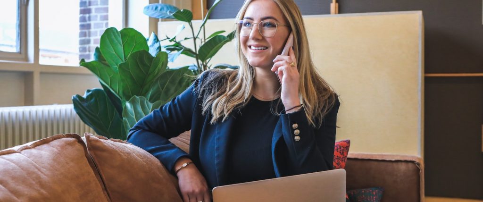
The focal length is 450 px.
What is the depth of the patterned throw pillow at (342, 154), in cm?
201.2
